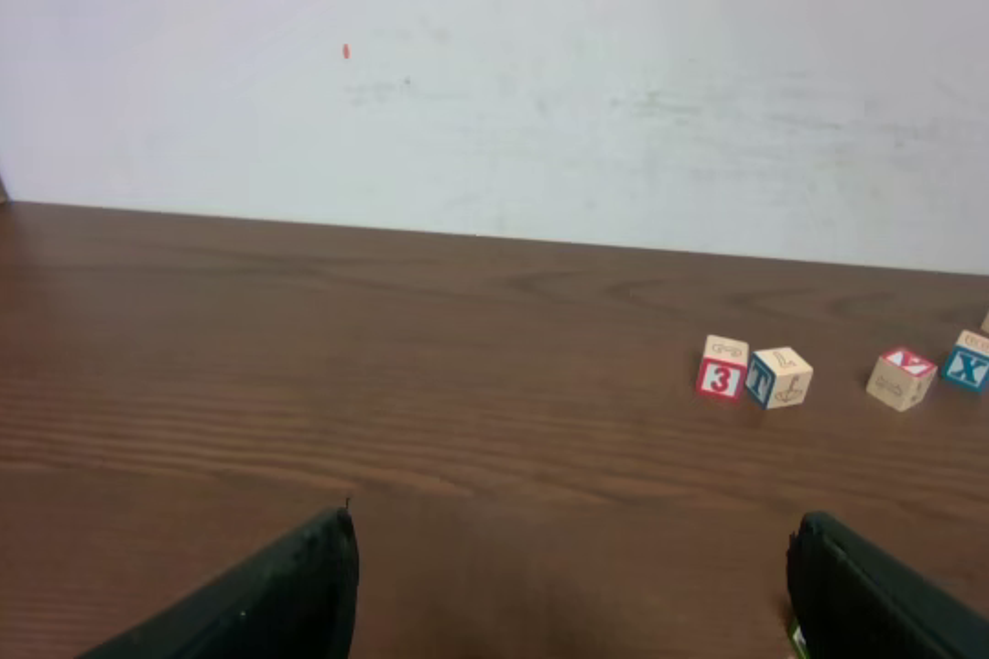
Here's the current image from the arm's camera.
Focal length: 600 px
Q1. Suppose a robot must pull the block near (x=781, y=372), not push it, so it ends up further off-centre in the image. Which side of the block near (x=781, y=372) should the gripper hold, right or left?
A1. Right

Q2. With the gripper at the image centre, which of its sides is more likely to bump the end whitish-topped wooden letter cube near (x=728, y=354), right or left?
A2. Right

Q3. Which direction, right or left, would you tug the end whitish-topped wooden letter cube near (x=728, y=354) to get it nearer the middle of the image?
A3. Left

